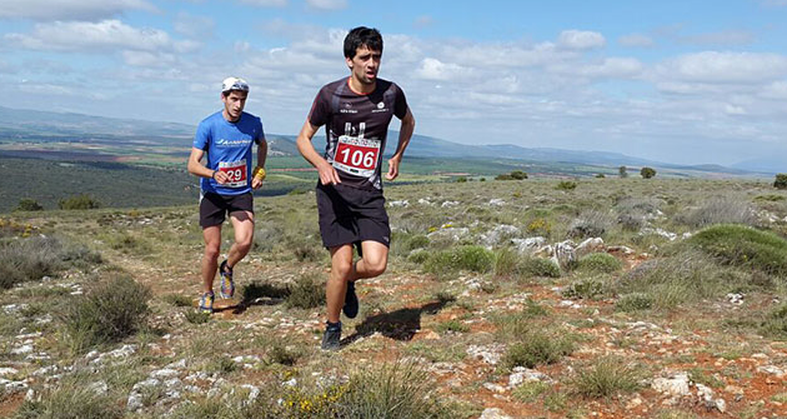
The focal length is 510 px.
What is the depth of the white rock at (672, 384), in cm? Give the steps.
Opposite edges: (651, 384), (689, 384)
Actual span ≈ 24.6 cm
Span in the image = 689 - 651 = 38 px
Distance from the camera = focal length × actual span / span in the image = 510 × 24.6 / 38 = 330.2 cm
